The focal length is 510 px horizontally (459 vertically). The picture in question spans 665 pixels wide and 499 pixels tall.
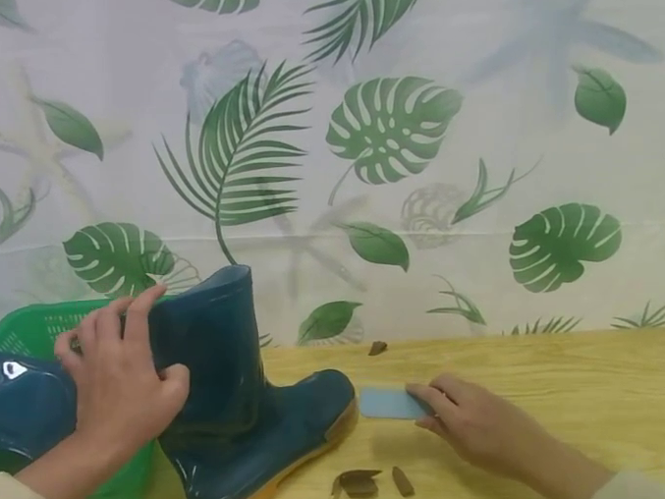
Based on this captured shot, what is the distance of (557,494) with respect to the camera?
0.424 metres

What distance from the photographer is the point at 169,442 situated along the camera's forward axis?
0.494m

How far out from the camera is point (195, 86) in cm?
56.9

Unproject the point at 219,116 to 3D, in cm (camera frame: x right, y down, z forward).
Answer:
(-13.0, -16.7, 58.5)

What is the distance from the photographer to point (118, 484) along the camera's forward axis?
0.518 metres

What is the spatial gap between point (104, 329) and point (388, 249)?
1.251 feet

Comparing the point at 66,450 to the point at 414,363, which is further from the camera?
the point at 414,363

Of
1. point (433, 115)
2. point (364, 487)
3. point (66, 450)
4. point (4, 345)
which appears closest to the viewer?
point (66, 450)

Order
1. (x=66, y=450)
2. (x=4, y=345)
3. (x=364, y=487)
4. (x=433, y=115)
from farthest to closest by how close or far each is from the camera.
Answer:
(x=4, y=345) → (x=433, y=115) → (x=364, y=487) → (x=66, y=450)

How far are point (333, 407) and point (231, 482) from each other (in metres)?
0.149

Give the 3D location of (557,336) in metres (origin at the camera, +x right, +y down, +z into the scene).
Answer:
(0.329, 0.143, 0.765)

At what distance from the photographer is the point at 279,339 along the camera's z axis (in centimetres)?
75.5

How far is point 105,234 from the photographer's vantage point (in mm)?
663

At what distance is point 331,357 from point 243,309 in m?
0.289

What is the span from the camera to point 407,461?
556 millimetres

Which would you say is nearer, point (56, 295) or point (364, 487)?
point (364, 487)

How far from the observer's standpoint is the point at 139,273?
700mm

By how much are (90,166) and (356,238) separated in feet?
1.133

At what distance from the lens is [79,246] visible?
2.191 feet

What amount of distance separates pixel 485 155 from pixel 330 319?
1.058ft

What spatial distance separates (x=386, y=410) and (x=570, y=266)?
0.327 m

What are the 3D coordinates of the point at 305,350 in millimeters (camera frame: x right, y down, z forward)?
(-42, 169, 754)

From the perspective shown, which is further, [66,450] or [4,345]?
[4,345]
